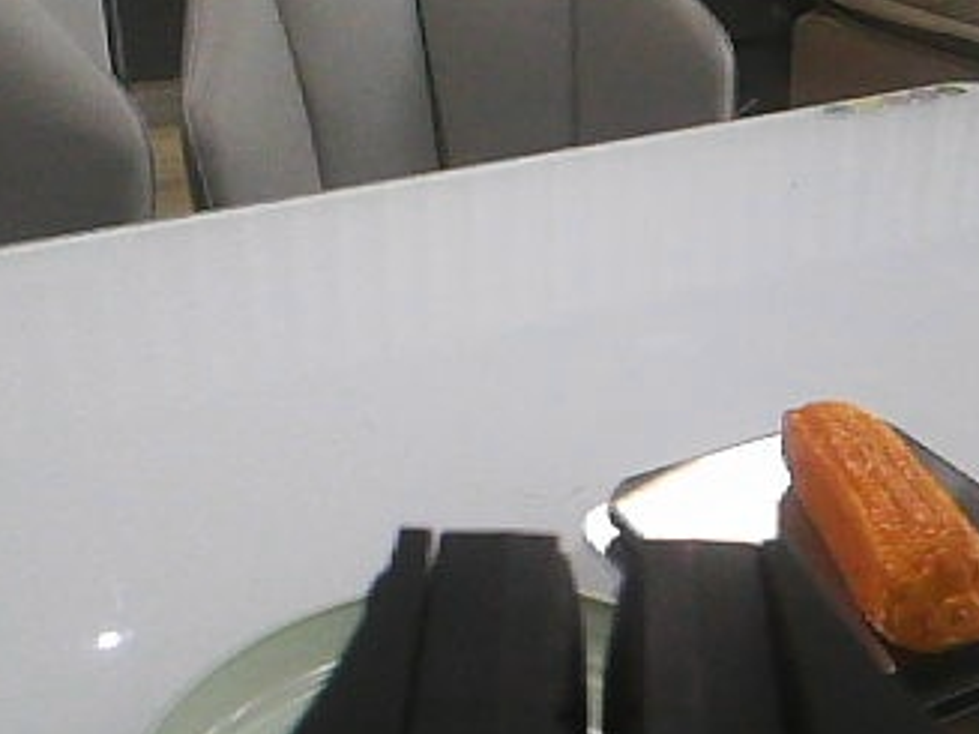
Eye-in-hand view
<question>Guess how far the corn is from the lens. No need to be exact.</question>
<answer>approximately 18 in</answer>
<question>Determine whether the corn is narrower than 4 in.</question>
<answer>yes</answer>
